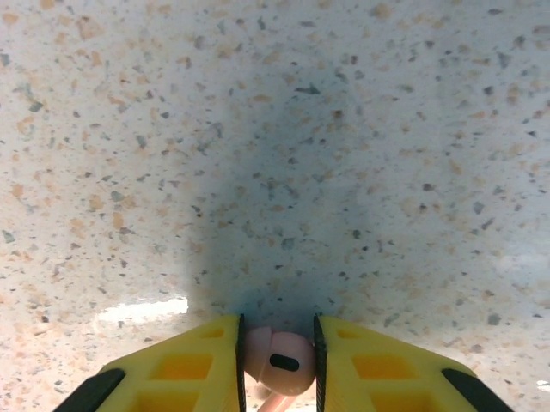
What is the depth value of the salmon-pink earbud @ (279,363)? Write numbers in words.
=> Nine centimetres.
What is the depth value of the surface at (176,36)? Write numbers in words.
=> Eight centimetres.
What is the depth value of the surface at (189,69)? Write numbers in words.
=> Eight centimetres.
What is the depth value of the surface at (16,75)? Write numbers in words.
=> Eight centimetres.
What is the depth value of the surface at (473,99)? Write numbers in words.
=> Eight centimetres.
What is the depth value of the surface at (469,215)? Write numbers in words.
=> Eight centimetres.
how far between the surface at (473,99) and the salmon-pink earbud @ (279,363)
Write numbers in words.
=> Eight centimetres.
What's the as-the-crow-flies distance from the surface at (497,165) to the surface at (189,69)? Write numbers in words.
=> Eight centimetres.
